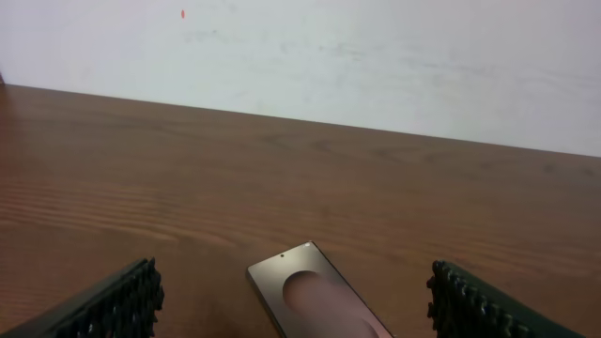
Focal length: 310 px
[request] How far away is the phone at (315, 308) from the hand's fingertips?
[reply] About 18.6 cm straight-line.
